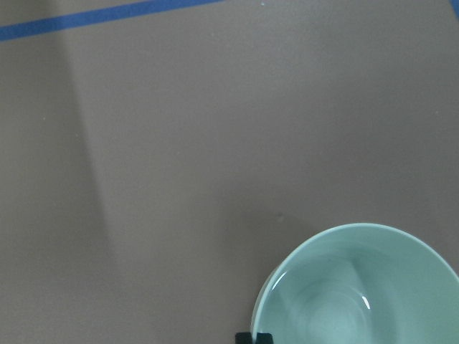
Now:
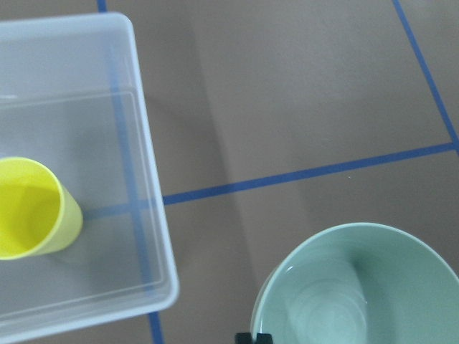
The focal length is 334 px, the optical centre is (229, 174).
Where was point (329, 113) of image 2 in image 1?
out of view
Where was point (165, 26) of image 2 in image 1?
out of view
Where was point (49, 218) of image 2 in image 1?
out of view
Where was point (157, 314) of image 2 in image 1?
out of view
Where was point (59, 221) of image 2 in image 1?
out of view
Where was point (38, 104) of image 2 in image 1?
out of view
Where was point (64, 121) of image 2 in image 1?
out of view
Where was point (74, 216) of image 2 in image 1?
out of view
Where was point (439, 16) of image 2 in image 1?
out of view
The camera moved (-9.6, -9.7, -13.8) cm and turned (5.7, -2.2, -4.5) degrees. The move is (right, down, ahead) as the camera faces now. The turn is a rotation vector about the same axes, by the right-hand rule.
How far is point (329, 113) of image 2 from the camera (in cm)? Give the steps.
In image 1: out of view, so can't triangulate
Depth ≈ 40.3 cm
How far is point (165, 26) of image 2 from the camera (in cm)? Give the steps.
In image 1: out of view, so can't triangulate
Depth ≈ 40.7 cm
